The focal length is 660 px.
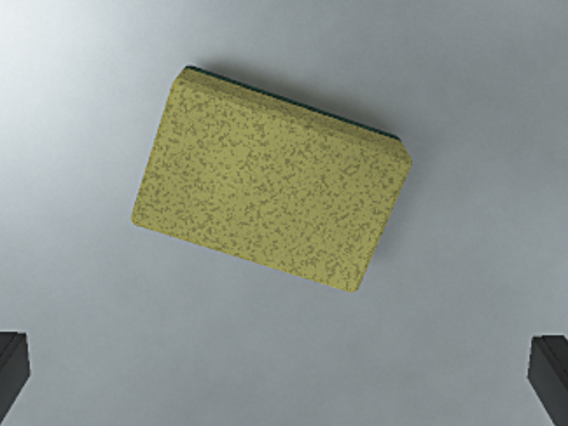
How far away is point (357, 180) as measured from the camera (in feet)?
0.78

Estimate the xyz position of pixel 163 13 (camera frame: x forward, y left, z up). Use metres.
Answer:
(0.242, 0.046, 0.076)

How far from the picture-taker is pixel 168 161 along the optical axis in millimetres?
236

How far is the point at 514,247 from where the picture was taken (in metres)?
0.28

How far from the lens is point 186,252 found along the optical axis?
281 mm

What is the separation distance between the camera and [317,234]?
9.74 inches

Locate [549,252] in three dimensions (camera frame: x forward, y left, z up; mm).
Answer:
(282, -112, -16)

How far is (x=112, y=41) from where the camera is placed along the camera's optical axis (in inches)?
9.68

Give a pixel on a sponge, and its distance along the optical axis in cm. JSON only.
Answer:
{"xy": [270, 180], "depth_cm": 23.9}

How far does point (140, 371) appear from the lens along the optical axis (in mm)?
304

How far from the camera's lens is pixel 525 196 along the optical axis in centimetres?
27.2
